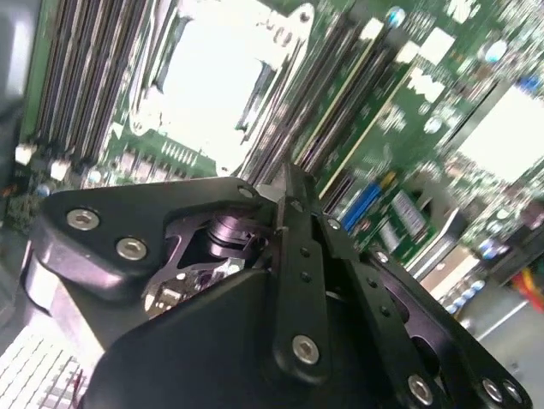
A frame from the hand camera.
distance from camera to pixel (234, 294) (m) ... 0.079
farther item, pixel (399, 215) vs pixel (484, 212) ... pixel (484, 212)
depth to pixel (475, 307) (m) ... 0.249
